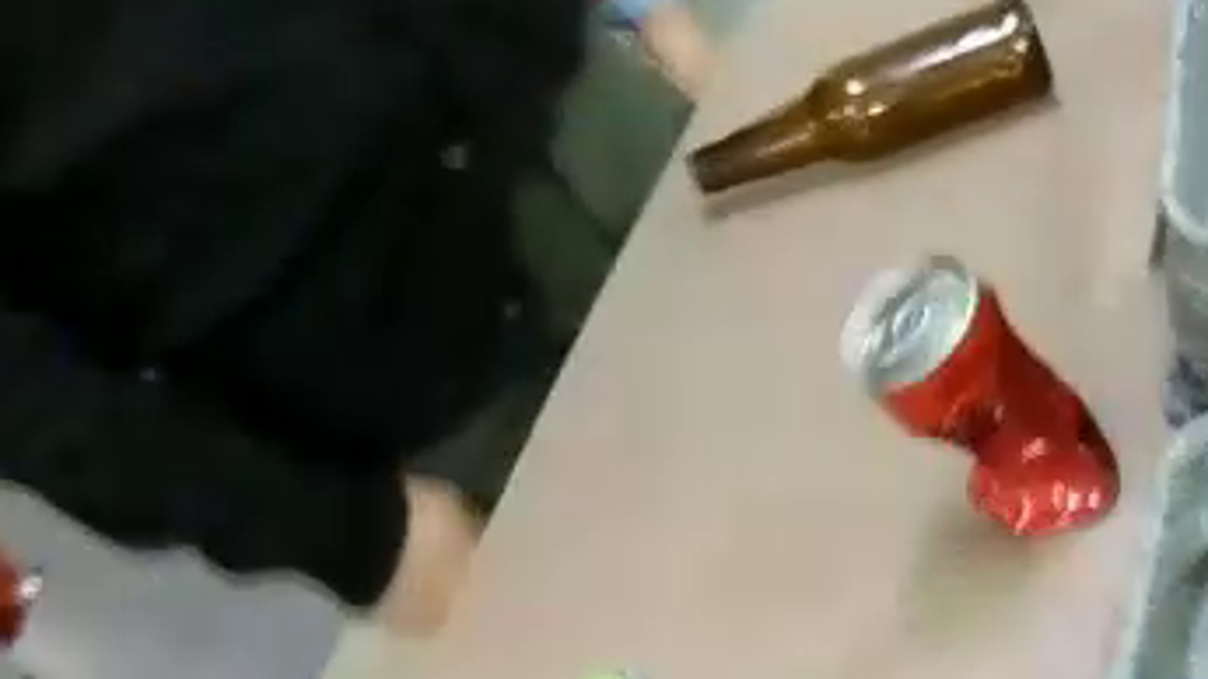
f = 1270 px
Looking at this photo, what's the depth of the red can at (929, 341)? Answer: It's 15.8 in away.
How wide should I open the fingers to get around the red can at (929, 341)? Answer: Maybe 1.7 in.
